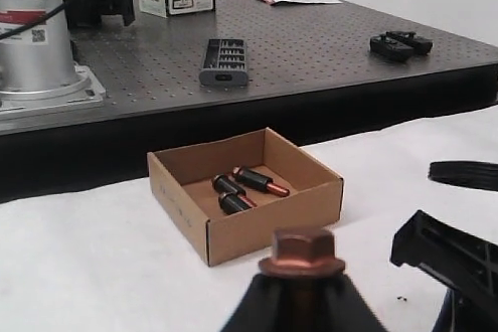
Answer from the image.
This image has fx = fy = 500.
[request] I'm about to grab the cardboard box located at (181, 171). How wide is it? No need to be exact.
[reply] I'd say 17 centimetres.
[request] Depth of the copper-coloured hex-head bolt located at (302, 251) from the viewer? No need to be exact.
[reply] Somewhere near 11 centimetres.
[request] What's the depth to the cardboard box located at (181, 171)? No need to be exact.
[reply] It's 53 centimetres away.
